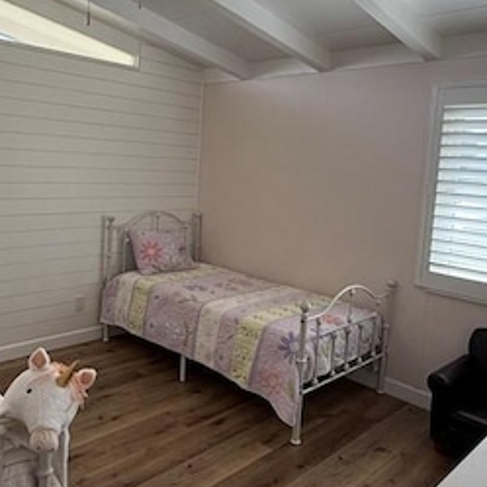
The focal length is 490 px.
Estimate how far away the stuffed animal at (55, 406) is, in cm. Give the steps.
Endpoints: (76, 363), (31, 449)
Real size: about 30.5 cm
Size in pixels = sqrt((76 - 31)^2 + (449 - 363)^2) = 97 px
Depth = focal length * real size / size in pixels = 490 * 30.5 / 97 = 154.1 cm
